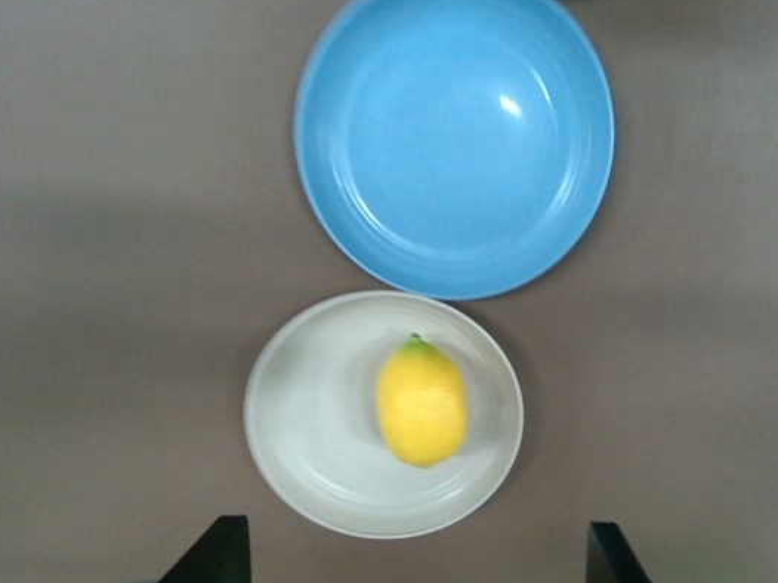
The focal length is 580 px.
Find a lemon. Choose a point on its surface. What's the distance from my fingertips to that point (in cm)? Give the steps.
Where the fingertips would meet: at (419, 548), depth ≈ 16.4 cm
Lemon: at (419, 388), depth ≈ 36.7 cm
Ahead = object depth − fingertip depth = 36.7 − 16.4 = 20.3 cm
Right of the fingertips ≈ -1.3 cm
Down from the fingertips ≈ -2.6 cm
Distance = √(ahead² + right² + down²) = √(20.3² + (-1.3)² + (-2.6)²) = 20.5 cm
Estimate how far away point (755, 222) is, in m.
0.41
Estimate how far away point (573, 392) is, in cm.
44.0
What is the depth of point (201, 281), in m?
0.40
